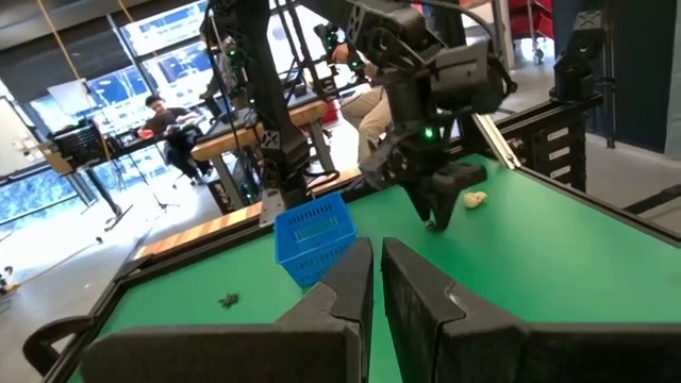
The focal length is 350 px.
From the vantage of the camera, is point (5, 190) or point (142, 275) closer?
point (142, 275)

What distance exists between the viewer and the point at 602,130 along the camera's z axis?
2.091 metres

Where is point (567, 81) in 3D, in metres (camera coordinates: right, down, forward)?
(0.436, -0.221, 0.664)

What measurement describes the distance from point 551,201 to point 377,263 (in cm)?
25.7

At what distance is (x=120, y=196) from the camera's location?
3.523m

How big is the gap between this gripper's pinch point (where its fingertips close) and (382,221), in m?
0.460

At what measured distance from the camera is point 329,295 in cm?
6.8

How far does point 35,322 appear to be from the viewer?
2.128 metres

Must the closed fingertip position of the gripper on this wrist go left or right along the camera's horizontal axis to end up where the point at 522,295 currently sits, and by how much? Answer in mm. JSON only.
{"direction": "right", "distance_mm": 173}

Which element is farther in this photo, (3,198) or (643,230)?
(3,198)

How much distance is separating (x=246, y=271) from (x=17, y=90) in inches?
153.47

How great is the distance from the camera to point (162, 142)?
3.338m

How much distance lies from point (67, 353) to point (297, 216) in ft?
1.253

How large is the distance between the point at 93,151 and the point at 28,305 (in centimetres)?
126.4

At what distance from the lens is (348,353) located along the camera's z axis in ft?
0.118

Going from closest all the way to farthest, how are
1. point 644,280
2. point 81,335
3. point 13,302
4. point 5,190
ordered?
point 644,280 → point 81,335 → point 13,302 → point 5,190

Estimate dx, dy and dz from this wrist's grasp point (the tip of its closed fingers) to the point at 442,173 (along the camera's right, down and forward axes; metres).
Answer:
(0.111, -0.045, 0.316)

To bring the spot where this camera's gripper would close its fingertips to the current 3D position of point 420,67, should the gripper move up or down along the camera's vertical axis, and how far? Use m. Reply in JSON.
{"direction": "up", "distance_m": 0.167}

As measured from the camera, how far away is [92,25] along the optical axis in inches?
122.41

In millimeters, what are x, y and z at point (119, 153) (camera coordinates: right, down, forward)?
(-2004, -368, 3053)

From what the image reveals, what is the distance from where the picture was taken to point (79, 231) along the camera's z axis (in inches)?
134.22

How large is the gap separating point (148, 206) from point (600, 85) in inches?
155.09

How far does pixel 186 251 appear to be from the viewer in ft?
2.211

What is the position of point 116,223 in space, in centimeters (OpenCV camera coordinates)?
(-227.1, 29.0, 341.1)

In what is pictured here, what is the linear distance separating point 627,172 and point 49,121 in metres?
4.502

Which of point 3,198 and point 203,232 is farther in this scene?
point 3,198

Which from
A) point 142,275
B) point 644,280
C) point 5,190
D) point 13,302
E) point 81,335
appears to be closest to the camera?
point 644,280
